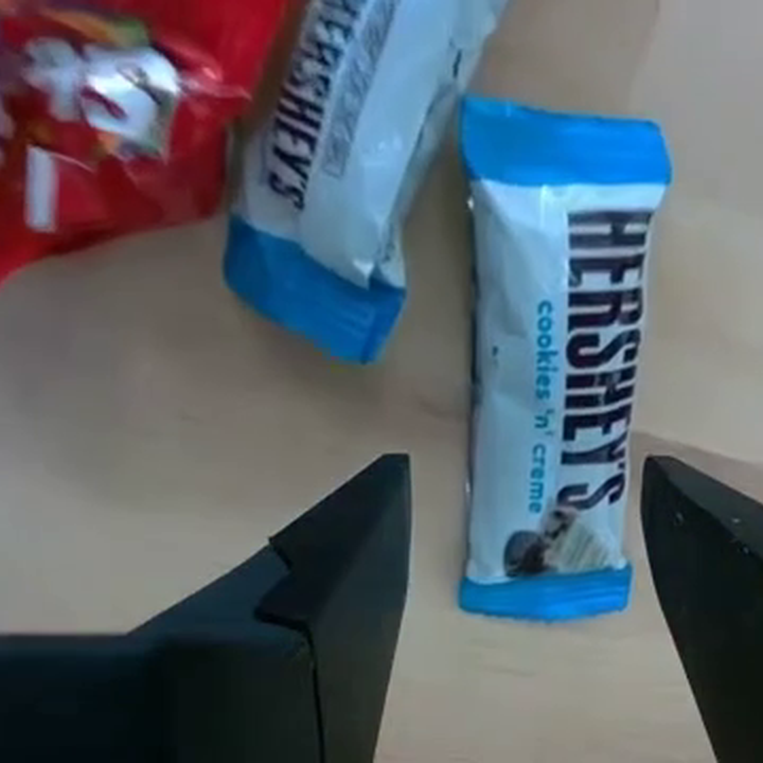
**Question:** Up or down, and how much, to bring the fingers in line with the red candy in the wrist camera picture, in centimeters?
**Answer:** Up: 6cm.

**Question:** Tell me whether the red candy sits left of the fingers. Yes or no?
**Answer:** Yes.

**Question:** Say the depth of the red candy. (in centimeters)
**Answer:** Roughly 9cm.

